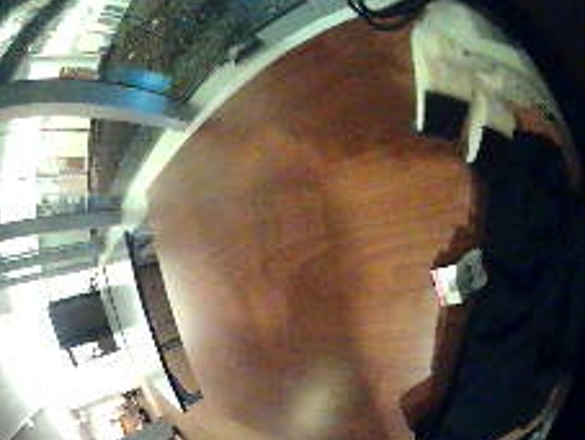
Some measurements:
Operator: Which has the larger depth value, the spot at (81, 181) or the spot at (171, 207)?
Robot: spot at (81, 181)
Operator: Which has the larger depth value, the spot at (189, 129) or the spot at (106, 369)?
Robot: spot at (106, 369)
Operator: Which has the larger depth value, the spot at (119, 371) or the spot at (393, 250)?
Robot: spot at (119, 371)
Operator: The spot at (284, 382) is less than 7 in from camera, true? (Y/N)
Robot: N
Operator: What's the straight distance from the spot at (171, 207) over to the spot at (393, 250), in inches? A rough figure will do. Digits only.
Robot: 15
